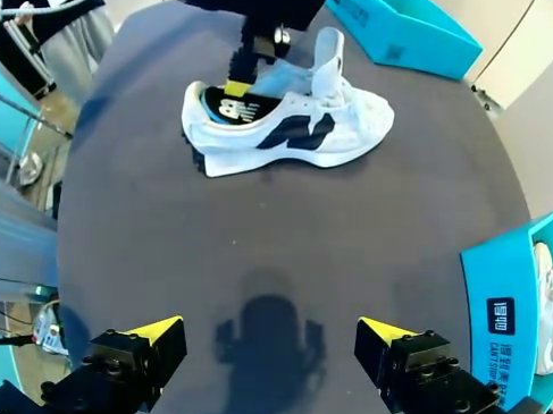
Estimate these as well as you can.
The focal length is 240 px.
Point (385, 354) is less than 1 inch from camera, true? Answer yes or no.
no
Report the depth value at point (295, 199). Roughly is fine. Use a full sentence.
Along the camera's viewing axis, point (295, 199) is 12 inches out.
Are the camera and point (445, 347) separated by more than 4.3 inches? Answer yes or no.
no
